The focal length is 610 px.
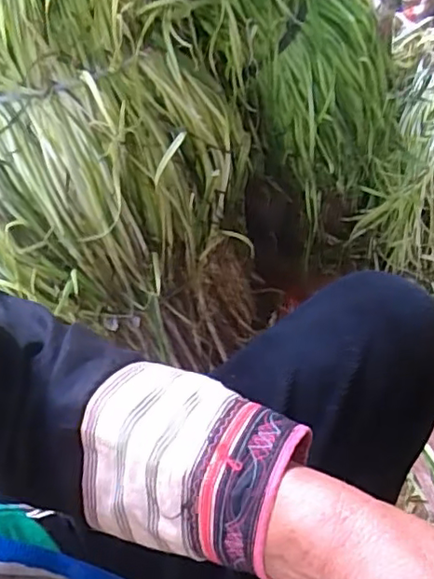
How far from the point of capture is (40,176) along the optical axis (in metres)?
0.677

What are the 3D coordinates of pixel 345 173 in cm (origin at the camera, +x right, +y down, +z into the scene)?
(19.3, -17.2, 90.2)

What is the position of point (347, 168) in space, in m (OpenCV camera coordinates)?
(0.193, -0.178, 0.889)

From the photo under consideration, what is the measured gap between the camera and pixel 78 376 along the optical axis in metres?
0.286

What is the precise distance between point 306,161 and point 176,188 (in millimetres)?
232

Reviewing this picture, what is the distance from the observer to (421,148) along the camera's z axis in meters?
1.053

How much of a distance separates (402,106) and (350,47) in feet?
1.258

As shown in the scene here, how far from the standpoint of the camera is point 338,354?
43.1 centimetres

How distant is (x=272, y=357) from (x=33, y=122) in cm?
39.3

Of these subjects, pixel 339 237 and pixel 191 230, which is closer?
pixel 191 230

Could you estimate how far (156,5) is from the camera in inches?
26.01

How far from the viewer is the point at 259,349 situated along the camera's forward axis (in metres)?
0.451

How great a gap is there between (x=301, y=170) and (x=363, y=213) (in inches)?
7.47

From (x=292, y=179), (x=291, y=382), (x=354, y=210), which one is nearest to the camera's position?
(x=291, y=382)

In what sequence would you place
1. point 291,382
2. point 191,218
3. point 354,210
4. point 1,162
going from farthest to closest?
point 354,210 → point 191,218 → point 1,162 → point 291,382

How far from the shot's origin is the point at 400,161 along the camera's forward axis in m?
1.034

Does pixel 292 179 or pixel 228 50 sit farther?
pixel 292 179

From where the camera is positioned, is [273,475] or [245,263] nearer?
[273,475]

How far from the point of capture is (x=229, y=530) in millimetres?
241

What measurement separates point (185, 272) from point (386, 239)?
15.58 inches

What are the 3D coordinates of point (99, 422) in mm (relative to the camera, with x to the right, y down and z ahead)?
(-51, 58, 268)

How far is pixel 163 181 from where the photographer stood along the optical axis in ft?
2.321

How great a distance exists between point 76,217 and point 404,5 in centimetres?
104.2
